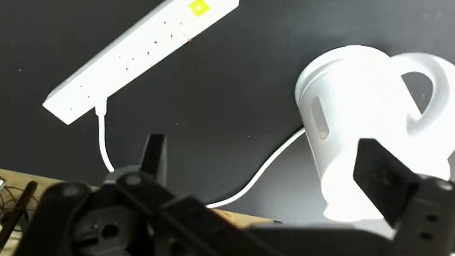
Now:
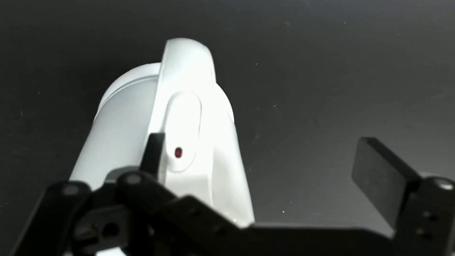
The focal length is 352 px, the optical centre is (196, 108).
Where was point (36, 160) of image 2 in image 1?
[245, 85]
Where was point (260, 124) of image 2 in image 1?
hidden
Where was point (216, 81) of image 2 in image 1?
hidden
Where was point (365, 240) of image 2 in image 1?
on the gripper
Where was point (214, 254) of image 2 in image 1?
on the gripper
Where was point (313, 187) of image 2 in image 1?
hidden
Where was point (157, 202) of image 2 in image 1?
on the gripper
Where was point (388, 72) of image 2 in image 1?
out of view
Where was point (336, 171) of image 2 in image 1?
hidden
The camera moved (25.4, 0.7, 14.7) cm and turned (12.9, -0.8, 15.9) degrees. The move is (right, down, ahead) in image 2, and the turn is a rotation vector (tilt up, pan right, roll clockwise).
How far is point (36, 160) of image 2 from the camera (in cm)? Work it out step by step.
Match in image 1: (245, 85)
Lens distortion: small
With the camera's turn undone = (245, 85) rotated by (-12.9, 0.8, -15.9) degrees = (253, 150)
Shift in x = 253 - 36 = 217 px
Pixels from centre = 253 - 196 = 57 px
Depth = (focal length · move right - pixels from centre · move ahead) / shift = (352 · 25.4 - 57 · 14.7) / 217 = (8940.8 - 837.9) / 217 = 8102.9 / 217 = 37.3 cm
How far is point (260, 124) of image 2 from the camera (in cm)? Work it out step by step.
Match in image 1: hidden, so can't triangulate
Depth by eye ≈ 36.6 cm
